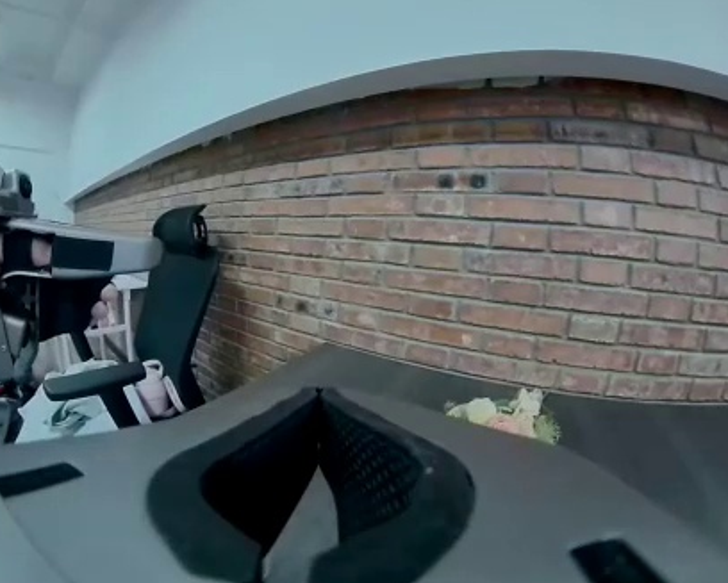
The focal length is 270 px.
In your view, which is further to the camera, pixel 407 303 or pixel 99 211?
pixel 99 211

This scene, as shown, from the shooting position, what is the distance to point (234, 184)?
2.776 feet

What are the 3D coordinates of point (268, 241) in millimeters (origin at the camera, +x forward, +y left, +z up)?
(810, 303, 156)

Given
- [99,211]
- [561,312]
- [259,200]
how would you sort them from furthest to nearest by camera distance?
1. [99,211]
2. [259,200]
3. [561,312]

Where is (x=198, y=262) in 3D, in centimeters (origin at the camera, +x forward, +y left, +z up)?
(75.5, 52.2, 8.1)

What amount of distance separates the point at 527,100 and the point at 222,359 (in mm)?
1274

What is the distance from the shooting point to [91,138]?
1371 millimetres

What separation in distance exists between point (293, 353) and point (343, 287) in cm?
28.3

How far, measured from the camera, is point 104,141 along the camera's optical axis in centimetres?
120.5

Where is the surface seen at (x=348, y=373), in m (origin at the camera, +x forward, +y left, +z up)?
(0.593, 0.031, -0.182)

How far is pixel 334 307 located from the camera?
0.736 metres

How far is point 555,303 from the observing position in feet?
1.701

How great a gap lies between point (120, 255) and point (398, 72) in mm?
600

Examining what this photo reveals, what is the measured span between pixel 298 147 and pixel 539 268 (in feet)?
2.314

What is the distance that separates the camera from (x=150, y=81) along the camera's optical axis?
0.860 meters

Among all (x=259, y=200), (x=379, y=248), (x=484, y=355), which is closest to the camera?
(x=484, y=355)

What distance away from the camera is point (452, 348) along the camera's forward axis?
622mm

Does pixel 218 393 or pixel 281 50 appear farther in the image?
pixel 218 393

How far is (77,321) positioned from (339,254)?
60.2cm

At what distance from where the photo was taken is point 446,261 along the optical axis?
0.600 meters

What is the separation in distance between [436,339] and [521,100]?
1.880 feet

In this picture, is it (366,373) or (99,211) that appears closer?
(366,373)

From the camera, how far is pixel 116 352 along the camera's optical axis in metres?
1.418
